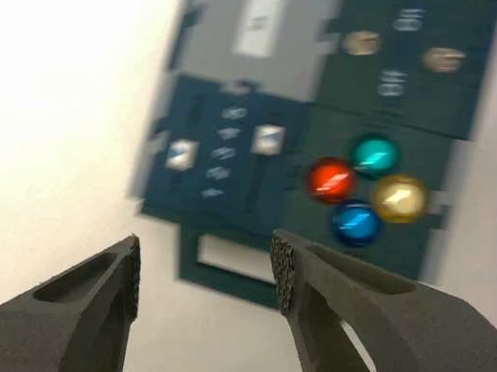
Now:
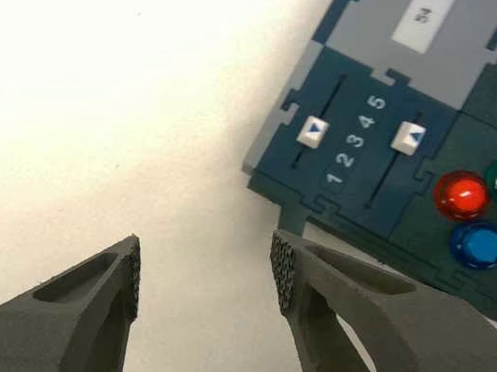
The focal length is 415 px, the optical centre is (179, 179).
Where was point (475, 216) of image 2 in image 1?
[347, 197]
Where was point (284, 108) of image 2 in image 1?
[155, 137]
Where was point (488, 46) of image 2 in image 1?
[318, 38]
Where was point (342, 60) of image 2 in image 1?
[198, 81]
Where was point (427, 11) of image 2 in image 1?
[263, 19]
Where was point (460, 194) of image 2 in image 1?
[329, 180]
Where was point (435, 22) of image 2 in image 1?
[271, 27]
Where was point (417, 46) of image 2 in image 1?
[260, 52]
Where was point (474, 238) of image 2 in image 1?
[350, 218]
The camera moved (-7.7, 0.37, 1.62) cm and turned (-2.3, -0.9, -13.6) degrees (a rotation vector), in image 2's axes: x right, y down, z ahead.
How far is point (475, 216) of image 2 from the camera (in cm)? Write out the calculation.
Same point in image 1: (347, 197)
Lens distortion: small
With the camera's turn undone = (347, 197) rotated by (2.3, 0.9, 13.6) degrees = (347, 220)
Parallax in x = 347 - 475 = -128 px
Pixels from centre = 347 - 179 = 168 px
Depth = (focal length · move right - pixels from centre · move ahead) / parallax = (415 · (-7.7) - 168 · 1.62) / (-128) = (-3195.5 - 272.16) / (-128) = -3467.66 / (-128) = 27.1 cm
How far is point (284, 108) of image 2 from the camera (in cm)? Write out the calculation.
Same point in image 1: (155, 137)
Lens distortion: small
With the camera's turn undone = (155, 137) rotated by (2.3, 0.9, 13.6) degrees = (174, 117)
Parallax in x = 174 - 284 = -110 px
Pixels from centre = 174 - 179 = -5 px
Depth = (focal length · move right - pixels from centre · move ahead) / parallax = (415 · (-7.7) - (-5) · 1.62) / (-110) = (-3195.5 - (-8.1)) / (-110) = -3187.4 / (-110) = 29.0 cm
